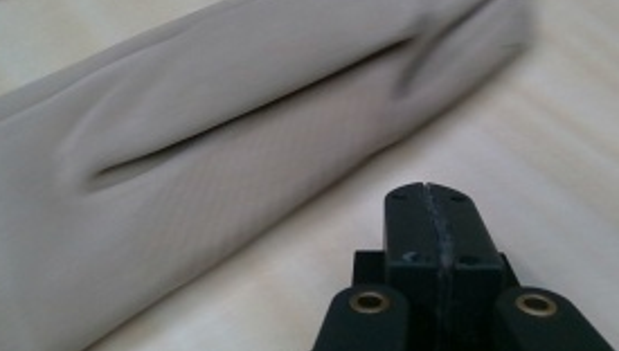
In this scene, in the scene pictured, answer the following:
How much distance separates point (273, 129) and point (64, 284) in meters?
0.067

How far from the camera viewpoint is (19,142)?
16.1cm

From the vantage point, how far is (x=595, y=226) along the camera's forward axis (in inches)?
4.75

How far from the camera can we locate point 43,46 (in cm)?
18.3

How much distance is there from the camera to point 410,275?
0.218ft

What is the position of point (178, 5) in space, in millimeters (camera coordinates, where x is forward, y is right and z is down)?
(184, -46, -61)

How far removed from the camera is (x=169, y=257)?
0.130 metres

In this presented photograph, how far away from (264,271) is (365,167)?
41 mm

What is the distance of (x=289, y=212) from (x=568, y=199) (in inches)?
3.02

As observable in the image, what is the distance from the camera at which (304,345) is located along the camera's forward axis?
114mm

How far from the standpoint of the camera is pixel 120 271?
0.132 m

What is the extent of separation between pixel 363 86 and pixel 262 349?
7.2 centimetres

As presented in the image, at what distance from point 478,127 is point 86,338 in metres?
0.118

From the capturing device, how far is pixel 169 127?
0.459ft

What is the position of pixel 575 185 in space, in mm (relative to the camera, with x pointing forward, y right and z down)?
(128, 74, 3)

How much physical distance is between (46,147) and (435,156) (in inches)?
4.57

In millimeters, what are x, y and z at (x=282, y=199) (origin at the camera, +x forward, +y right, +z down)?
(131, -7, 6)

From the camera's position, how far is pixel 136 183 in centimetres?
14.1
